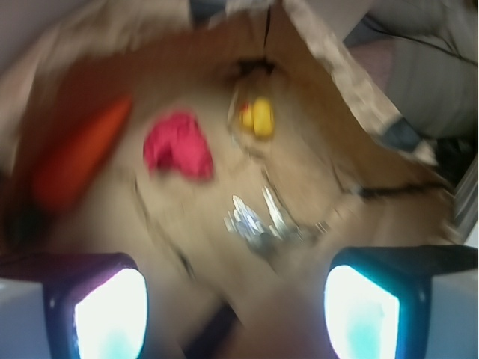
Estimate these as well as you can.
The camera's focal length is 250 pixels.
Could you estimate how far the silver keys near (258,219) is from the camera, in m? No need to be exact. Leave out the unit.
0.22
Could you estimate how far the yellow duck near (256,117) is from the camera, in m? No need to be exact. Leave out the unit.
0.21
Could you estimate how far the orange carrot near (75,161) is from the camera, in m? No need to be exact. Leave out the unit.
0.17
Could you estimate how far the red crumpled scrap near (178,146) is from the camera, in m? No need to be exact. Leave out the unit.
0.18
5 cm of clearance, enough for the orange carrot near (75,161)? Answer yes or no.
yes
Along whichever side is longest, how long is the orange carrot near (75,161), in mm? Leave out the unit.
103
